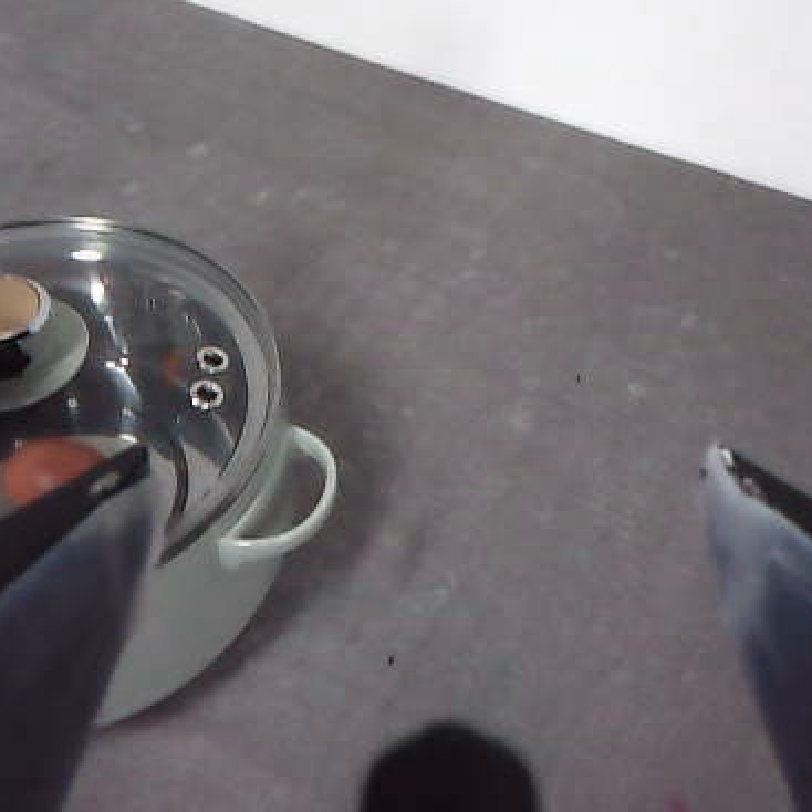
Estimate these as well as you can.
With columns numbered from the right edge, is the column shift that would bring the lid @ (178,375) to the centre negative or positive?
negative
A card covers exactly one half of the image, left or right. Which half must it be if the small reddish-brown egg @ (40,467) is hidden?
left
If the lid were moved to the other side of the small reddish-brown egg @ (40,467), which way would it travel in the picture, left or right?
left
